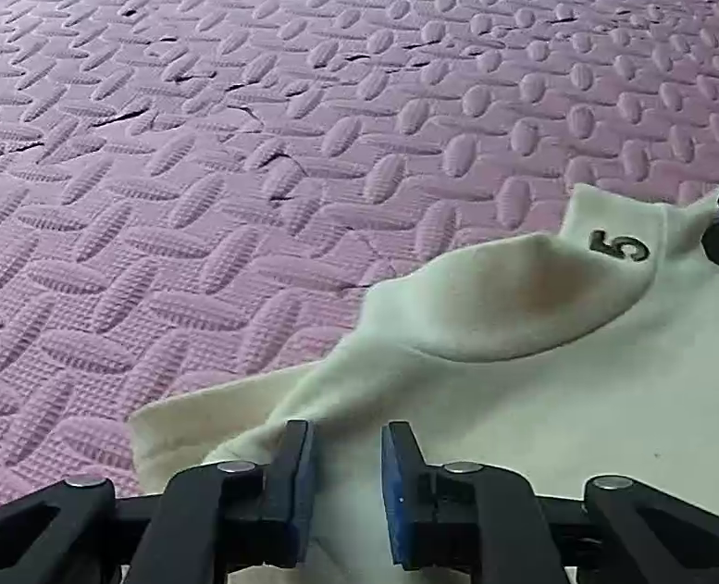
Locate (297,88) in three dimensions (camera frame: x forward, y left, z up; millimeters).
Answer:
(337, 31, 103)

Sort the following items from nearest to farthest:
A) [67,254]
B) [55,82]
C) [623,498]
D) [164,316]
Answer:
[623,498]
[164,316]
[67,254]
[55,82]

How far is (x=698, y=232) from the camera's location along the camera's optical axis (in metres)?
0.23

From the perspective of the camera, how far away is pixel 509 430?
0.555ft

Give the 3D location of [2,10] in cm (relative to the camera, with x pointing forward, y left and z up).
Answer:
(41.8, 25.7, 20.1)

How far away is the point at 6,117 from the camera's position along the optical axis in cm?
31.2

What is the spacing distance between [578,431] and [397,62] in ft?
0.83

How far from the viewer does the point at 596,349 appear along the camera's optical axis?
19.5 centimetres

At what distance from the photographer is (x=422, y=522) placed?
0.319 ft

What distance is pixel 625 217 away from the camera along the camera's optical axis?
23.9 cm

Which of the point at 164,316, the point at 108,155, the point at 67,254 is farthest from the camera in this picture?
the point at 108,155

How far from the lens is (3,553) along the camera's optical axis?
0.248ft

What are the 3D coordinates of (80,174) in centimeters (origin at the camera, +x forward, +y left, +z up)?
(27.9, 12.1, 5.1)

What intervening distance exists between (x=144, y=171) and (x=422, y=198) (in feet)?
0.39

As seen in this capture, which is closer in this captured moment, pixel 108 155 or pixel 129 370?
pixel 129 370

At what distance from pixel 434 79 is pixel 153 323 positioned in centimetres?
20.7

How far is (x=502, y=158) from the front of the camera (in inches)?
11.58

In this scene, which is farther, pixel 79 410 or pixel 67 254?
pixel 67 254

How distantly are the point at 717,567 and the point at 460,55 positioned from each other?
346 millimetres

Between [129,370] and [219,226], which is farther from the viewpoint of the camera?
[219,226]

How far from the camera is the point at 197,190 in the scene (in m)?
0.27

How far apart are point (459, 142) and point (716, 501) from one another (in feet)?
0.66

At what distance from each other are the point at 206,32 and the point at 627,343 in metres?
0.31
